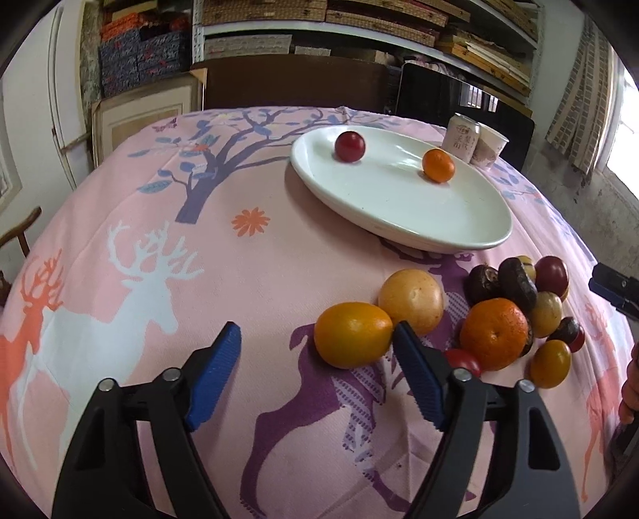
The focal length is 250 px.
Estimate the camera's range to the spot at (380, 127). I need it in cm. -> 42.9 cm
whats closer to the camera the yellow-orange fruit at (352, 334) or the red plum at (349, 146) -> the yellow-orange fruit
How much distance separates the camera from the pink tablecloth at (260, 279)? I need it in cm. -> 16.1 cm
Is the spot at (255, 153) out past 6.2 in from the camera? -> yes
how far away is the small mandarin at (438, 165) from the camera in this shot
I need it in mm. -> 260 mm
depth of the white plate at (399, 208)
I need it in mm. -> 228 mm
